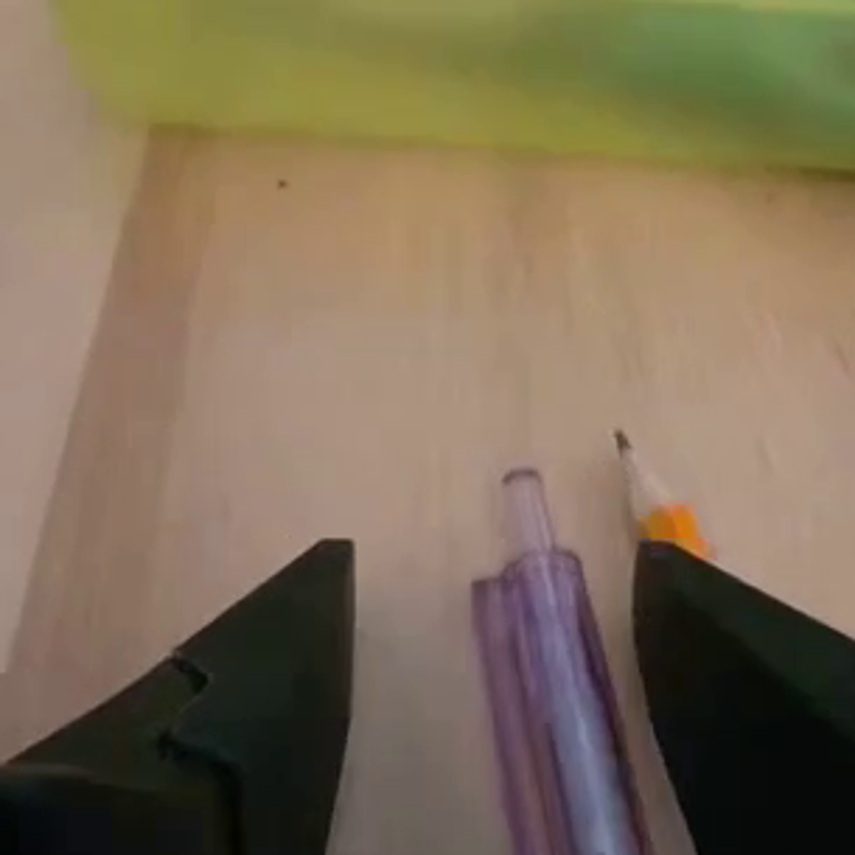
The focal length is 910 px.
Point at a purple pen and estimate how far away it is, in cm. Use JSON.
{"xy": [564, 696], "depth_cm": 10.6}
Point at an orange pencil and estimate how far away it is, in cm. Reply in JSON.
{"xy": [657, 505], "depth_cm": 12.2}
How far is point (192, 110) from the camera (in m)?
0.155
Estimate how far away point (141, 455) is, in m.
0.123
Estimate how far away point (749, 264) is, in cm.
15.5
